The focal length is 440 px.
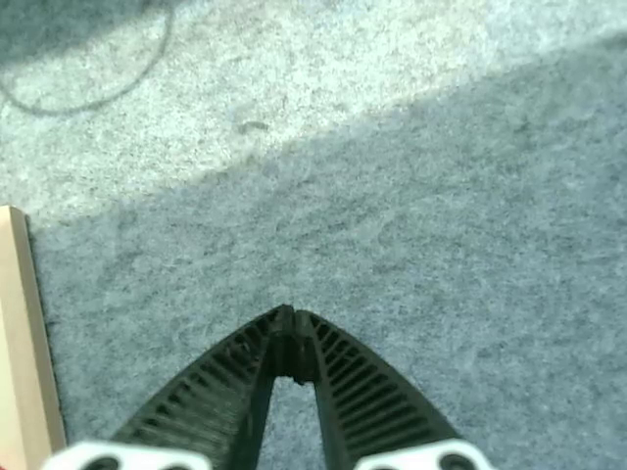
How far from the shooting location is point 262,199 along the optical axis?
0.177m

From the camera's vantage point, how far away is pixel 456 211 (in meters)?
0.167

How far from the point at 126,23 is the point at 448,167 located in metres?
0.163

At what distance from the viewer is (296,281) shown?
16.7 centimetres

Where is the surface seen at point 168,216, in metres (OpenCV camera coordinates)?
(-0.063, -0.008, 0.179)

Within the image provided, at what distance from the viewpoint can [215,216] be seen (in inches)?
6.97

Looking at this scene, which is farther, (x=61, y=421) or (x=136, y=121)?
(x=136, y=121)

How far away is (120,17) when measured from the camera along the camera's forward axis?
0.687 ft

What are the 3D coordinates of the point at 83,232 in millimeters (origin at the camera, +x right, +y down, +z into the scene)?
(-99, -1, 182)

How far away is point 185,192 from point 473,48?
0.437 ft

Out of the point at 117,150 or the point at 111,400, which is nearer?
the point at 111,400

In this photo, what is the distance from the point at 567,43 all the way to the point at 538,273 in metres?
0.097

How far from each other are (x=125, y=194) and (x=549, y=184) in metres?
0.168

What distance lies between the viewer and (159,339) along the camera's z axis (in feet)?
0.548

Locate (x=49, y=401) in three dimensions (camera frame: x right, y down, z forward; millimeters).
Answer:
(-100, 60, 160)

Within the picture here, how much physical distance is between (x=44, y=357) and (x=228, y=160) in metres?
0.102

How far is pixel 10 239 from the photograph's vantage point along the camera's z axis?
0.175m

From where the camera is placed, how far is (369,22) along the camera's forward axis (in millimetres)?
193

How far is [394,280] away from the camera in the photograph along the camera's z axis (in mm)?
163

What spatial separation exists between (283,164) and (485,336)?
0.328ft

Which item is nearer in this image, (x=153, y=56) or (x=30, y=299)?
(x=30, y=299)
